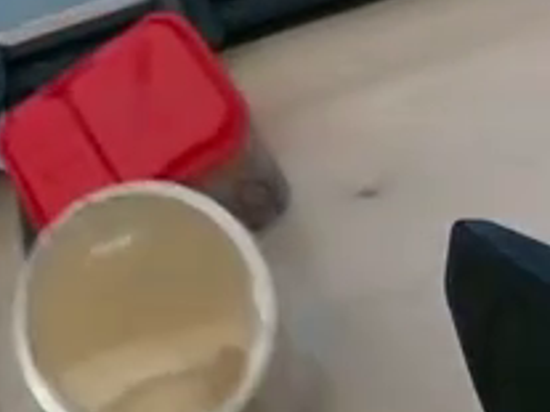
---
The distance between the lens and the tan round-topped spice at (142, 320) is 19 centimeters.
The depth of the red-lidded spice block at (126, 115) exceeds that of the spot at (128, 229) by 4 centimeters.
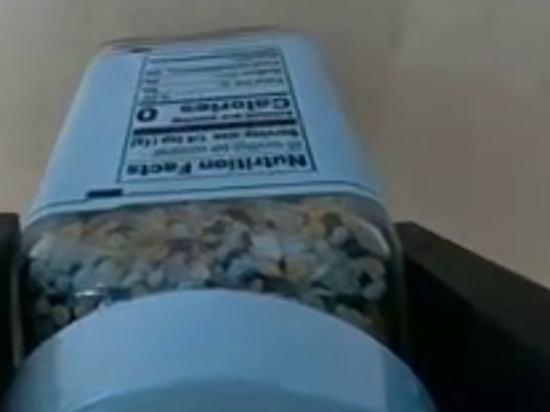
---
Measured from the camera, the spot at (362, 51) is 19 centimeters away.
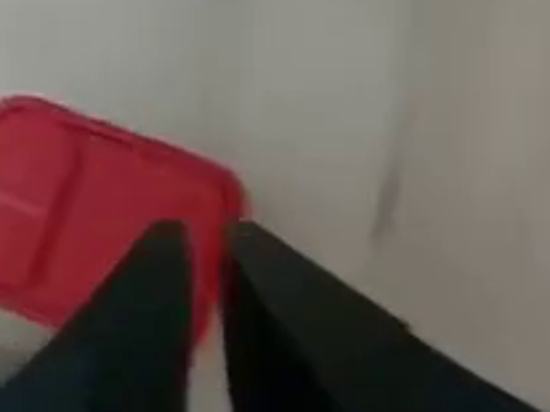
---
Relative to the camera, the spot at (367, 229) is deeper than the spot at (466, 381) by 21 centimeters.
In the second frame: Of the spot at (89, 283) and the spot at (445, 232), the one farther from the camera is the spot at (445, 232).
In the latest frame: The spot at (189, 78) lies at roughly 27 centimeters from the camera.
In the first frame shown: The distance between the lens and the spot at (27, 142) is 23 centimeters.
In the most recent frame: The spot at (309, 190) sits 28 centimeters from the camera.
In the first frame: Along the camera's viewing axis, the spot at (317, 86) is 31 centimeters out.
